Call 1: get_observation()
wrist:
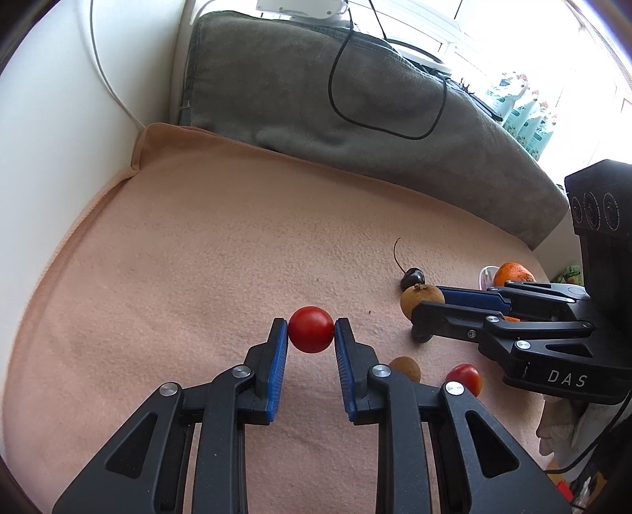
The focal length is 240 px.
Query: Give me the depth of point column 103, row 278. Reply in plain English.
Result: 5.3in, roughly.
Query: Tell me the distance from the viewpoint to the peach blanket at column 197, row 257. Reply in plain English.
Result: 6.9in, roughly.
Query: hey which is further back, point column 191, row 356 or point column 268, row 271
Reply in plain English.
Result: Looks like point column 268, row 271.
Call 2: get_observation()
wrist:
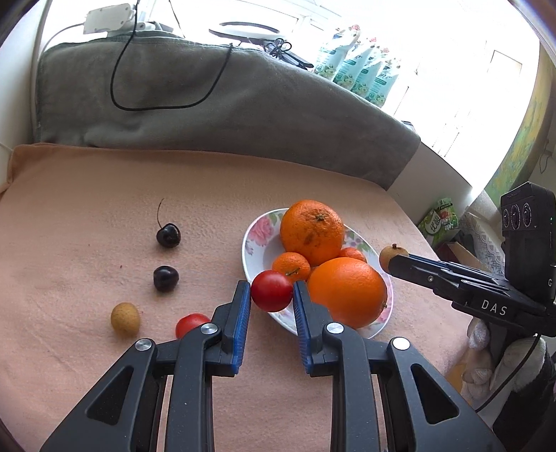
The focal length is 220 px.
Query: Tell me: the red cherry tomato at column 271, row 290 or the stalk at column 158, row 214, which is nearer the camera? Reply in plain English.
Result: The red cherry tomato is closer to the camera.
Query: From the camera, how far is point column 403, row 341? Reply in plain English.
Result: Approximately 2.6in.
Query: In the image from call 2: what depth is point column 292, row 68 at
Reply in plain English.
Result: The depth is 11.2in.
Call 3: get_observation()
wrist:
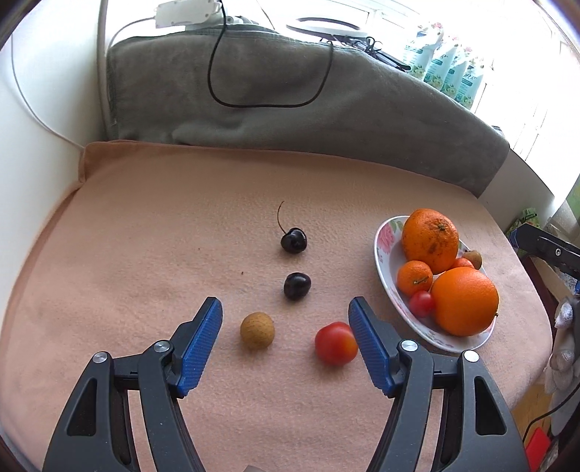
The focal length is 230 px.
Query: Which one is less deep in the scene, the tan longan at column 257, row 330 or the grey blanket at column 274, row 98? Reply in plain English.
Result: That would be the tan longan.
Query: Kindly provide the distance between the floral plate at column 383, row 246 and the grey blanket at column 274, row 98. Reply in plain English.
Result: 9.4in or so.
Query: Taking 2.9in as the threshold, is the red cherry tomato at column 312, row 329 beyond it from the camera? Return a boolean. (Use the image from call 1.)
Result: True
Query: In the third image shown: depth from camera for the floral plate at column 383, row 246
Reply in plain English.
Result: Estimated at 8.8in.
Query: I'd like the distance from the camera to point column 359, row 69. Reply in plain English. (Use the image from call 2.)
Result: The camera is 17.6in from point column 359, row 69.
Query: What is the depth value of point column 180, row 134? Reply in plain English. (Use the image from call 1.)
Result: 9.2in or so.
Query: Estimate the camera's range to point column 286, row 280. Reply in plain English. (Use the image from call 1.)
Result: 7.4in from the camera.
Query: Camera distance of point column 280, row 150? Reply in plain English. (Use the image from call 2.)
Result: About 14.9in from the camera.
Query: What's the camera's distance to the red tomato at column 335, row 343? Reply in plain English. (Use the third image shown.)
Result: Approximately 5.7in.
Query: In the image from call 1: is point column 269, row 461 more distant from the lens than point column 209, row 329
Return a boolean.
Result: False
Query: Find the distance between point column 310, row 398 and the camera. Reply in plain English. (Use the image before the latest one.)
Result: Its depth is about 5.4in.
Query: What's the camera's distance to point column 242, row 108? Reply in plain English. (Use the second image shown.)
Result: 11.5in or so.
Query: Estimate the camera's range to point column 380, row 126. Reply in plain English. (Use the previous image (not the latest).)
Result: Around 15.7in.
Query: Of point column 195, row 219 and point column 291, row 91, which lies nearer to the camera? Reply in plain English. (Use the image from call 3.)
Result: Point column 195, row 219 is closer.
